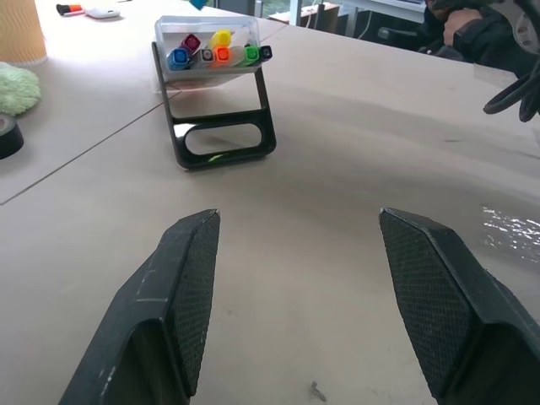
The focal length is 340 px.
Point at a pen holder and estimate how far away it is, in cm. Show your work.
Position in the image: (173, 29)
Endpoints: (201, 17), (225, 162)
Size in pixels = sqrt((225 - 201)^2 + (162 - 17)^2) = 147 px
Physical size ≈ 11.0 cm
Depth = focal length * physical size / size in pixels = 340 * 11.0 / 147 = 25.4 cm
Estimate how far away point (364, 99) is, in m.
0.369
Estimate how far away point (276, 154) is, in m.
0.271
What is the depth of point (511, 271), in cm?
20.1
